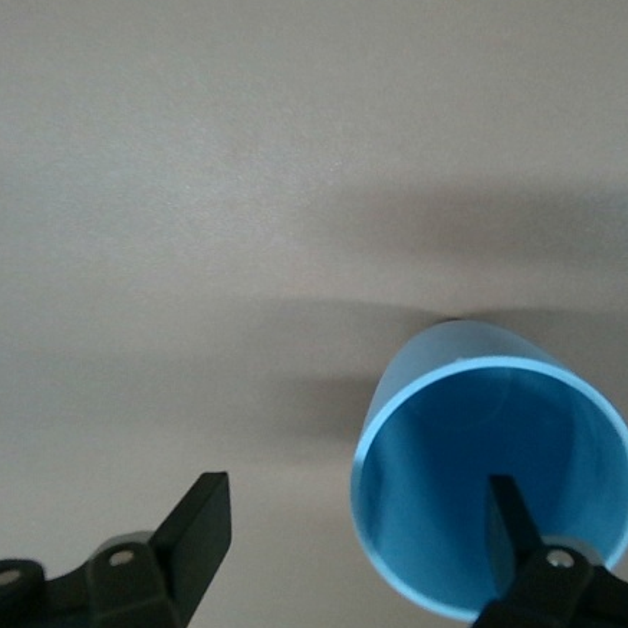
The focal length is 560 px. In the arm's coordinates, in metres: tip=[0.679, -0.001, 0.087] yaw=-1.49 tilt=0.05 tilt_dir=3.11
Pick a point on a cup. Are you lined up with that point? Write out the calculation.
Cup: at (441, 459)
Going straight down, the gripper lands at: (368, 426)
Error right in the image ~ 0.031 m
Error up in the image ~ -0.006 m
Image right, in the arm's axes = (cos(yaw), sin(yaw)) = (cos(-1.49), sin(-1.49)) = (0.081, -0.997)
Image up, in the arm's axes = (-sin(yaw), cos(yaw)) = (0.997, 0.081)
Move = error right * image right + error up * image up = 0.031 * (0.081, -0.997) + (-0.006) * (0.997, 0.081) = (-0.003, -0.031) m
New position = tip + move = (0.679, -0.001) + (-0.003, -0.031) = (0.676, -0.032) m
Length of the move = sqrt((-0.003)**2 + (-0.031)**2) = 0.031 m
Lined up (within 0.02 m)? 0.031 >= 0.02, so no
